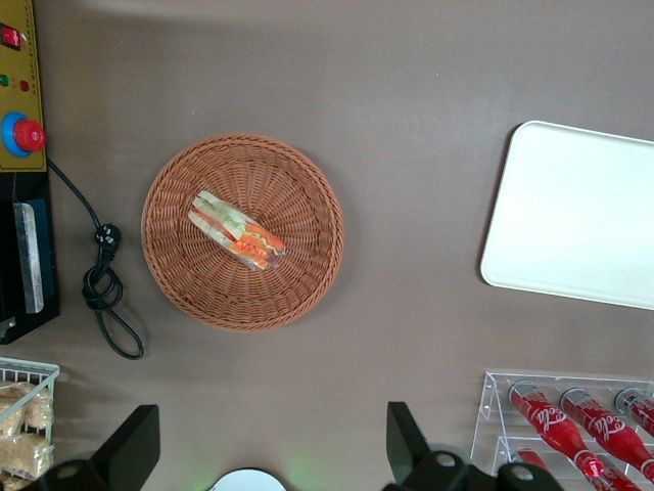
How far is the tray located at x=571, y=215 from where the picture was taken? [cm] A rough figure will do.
64
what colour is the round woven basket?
reddish brown
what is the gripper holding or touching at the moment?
the gripper isn't holding anything, its jaws are open and empty.
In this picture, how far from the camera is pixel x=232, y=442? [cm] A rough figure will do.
70
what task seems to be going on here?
it looks like the robot is sorting or serving food and drink items, though nothing is being moved right now.
